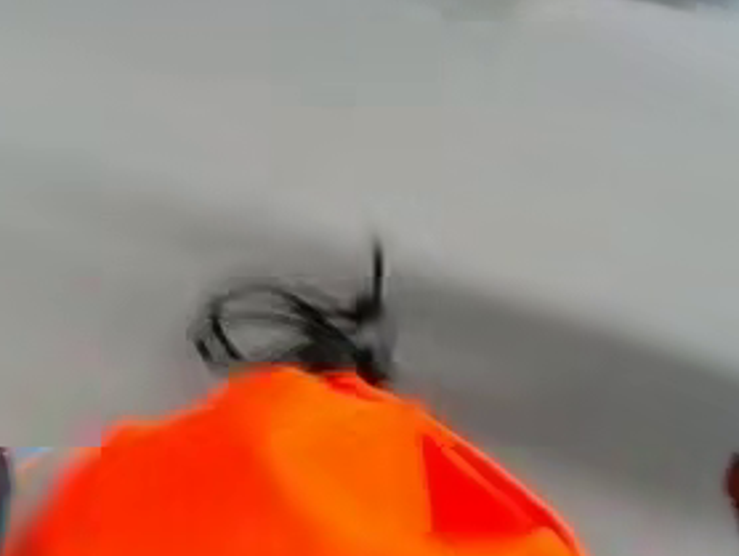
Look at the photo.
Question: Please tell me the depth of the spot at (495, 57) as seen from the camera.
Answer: 50.0 cm

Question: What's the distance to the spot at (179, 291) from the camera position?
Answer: 29.3 cm

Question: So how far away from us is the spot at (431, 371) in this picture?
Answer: 27.5 cm

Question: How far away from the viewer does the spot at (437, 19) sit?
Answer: 54.2 cm

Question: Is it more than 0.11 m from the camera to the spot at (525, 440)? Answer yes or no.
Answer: yes

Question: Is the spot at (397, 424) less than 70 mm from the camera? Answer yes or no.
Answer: no

